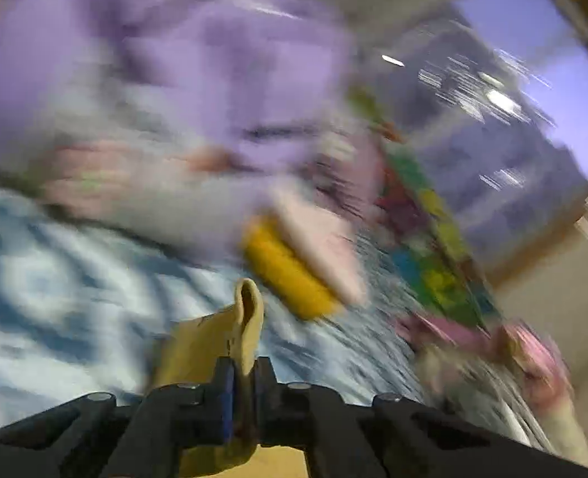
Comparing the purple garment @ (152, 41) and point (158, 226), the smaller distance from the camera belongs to the purple garment @ (152, 41).
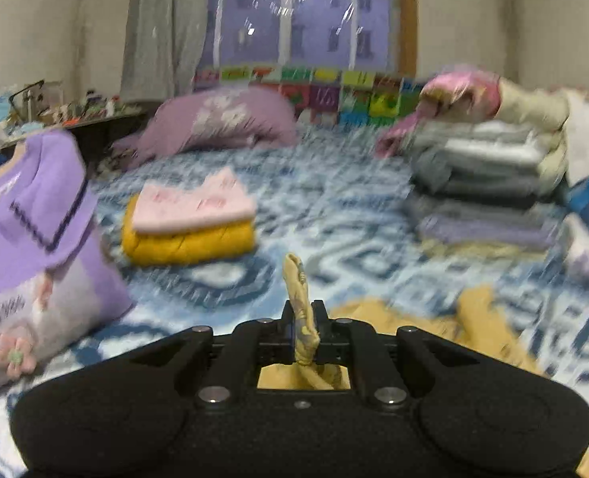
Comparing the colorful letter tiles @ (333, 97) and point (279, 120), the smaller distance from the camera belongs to point (279, 120).
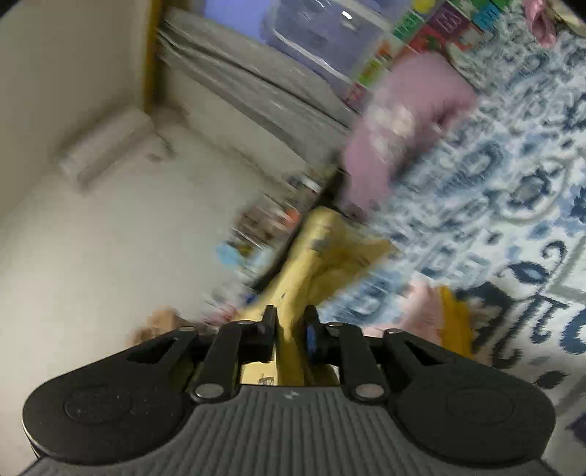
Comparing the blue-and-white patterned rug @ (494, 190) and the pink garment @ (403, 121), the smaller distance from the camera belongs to the blue-and-white patterned rug.
